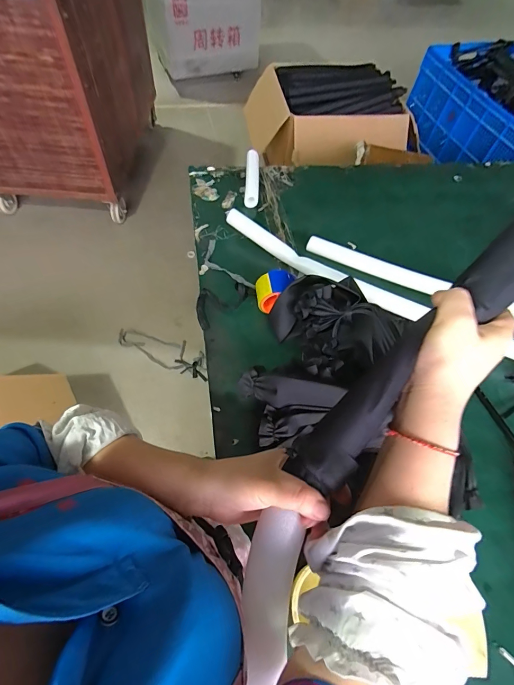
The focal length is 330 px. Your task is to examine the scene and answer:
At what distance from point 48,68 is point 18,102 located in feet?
0.65

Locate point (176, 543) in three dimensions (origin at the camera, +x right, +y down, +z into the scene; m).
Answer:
(-0.063, 0.156, 0.232)

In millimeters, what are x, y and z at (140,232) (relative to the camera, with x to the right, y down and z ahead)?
(-727, -653, 2063)

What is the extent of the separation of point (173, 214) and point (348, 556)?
86.29 inches

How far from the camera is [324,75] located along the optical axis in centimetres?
219.0

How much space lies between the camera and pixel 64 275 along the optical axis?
6.124 feet

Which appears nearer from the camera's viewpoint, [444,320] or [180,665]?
[180,665]

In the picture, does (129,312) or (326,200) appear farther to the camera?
(129,312)

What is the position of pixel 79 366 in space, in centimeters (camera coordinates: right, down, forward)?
(-89.4, 13.3, 158.6)

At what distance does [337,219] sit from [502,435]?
32.61 inches

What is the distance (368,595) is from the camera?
0.683ft

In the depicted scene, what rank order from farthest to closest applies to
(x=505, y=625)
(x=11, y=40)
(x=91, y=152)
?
(x=91, y=152), (x=11, y=40), (x=505, y=625)

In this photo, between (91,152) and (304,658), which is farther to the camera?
(91,152)

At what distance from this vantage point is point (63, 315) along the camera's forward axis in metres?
1.72

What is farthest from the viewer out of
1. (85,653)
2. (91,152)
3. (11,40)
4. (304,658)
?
(91,152)

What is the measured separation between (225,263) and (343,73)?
6.296ft

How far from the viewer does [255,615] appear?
0.26 metres

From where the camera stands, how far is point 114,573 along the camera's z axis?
7.61 inches

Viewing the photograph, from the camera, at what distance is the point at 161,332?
1.70 metres

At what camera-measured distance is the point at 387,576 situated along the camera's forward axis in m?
0.21

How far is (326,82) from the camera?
85.54 inches

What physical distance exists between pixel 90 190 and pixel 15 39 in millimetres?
617

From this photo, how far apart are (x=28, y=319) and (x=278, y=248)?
1.43m
